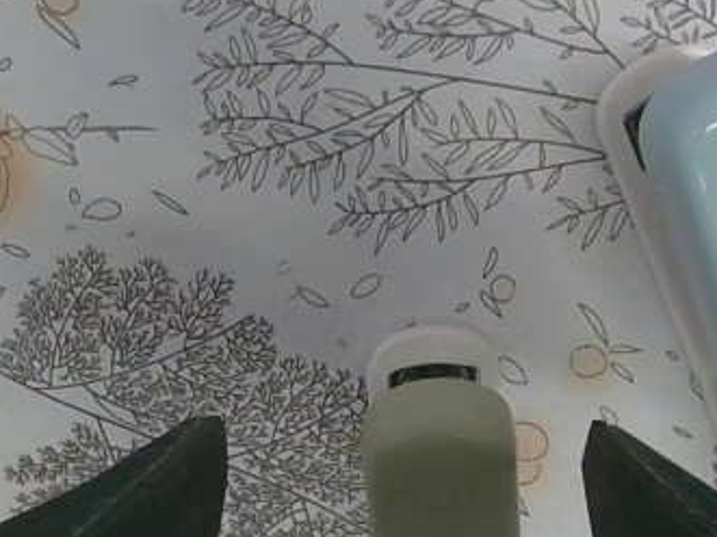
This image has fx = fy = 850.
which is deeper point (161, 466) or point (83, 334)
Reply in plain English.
From the camera's viewpoint, the farther of point (161, 466) and point (83, 334) is point (83, 334).
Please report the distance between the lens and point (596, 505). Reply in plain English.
The depth of point (596, 505) is 0.136m.
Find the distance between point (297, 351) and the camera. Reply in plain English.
The depth of point (297, 351) is 0.195m.
